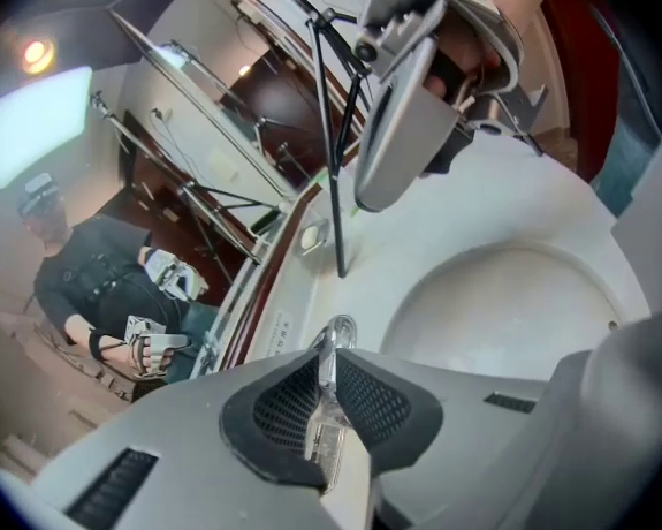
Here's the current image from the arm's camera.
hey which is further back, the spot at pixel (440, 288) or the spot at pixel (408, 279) spot at pixel (408, 279)
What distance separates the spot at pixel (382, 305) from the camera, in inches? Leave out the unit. 10.7
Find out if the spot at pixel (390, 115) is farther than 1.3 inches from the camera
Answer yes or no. yes
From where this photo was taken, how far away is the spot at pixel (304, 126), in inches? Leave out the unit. 22.6
